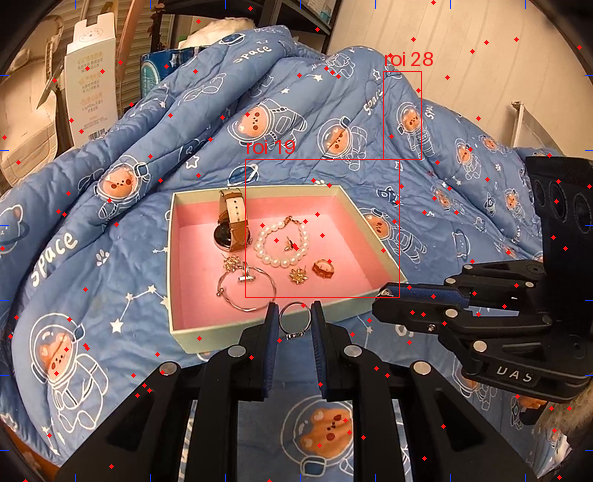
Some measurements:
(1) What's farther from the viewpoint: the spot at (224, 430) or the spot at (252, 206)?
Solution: spot at (252, 206)
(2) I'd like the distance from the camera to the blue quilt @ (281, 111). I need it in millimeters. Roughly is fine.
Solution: 282
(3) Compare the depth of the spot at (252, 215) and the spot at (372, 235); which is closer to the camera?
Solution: spot at (372, 235)
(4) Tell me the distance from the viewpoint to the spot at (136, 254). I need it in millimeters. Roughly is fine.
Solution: 192
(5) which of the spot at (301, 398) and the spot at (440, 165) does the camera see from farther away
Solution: spot at (440, 165)
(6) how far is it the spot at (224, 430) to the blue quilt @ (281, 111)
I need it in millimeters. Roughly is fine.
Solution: 341
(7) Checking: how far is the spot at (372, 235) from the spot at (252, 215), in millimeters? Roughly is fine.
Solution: 140
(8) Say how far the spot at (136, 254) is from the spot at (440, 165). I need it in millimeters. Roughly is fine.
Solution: 599
